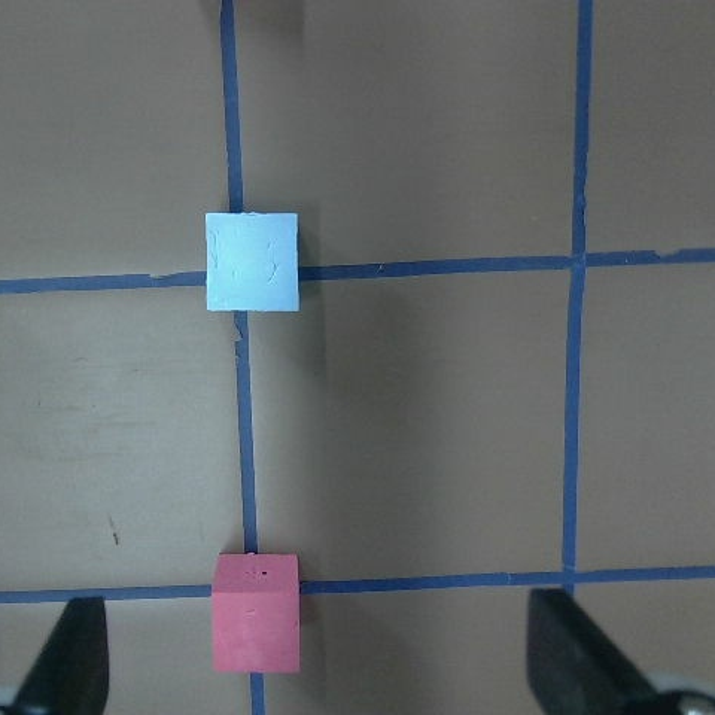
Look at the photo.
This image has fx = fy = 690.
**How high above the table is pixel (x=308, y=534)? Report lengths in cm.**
0.0 centimetres

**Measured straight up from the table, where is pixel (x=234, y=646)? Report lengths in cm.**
5.0 centimetres

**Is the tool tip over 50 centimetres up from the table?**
no

